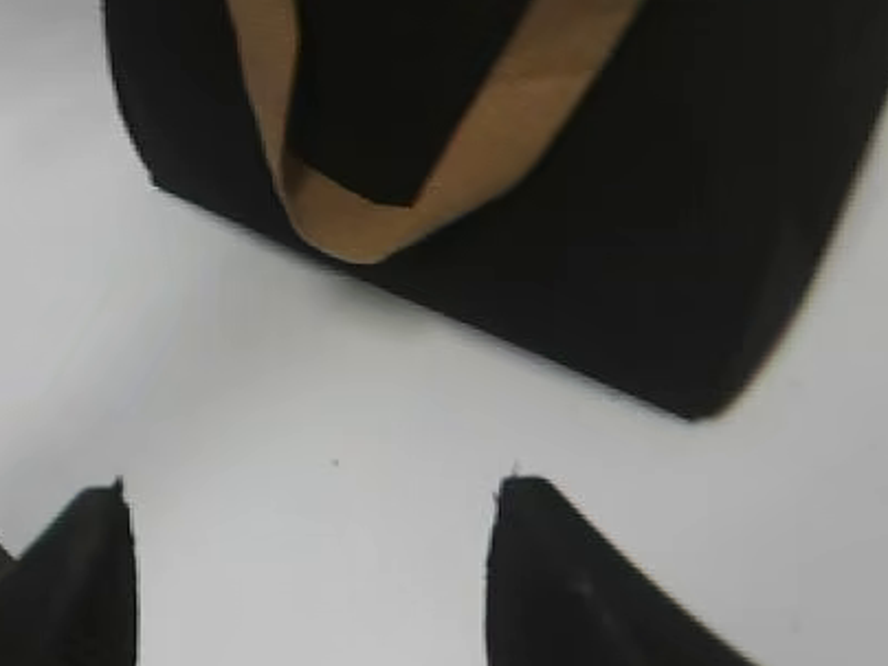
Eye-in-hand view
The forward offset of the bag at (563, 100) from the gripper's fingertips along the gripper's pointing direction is 0.205 m.
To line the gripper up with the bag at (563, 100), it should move 0.074 m right and 0.011 m up.
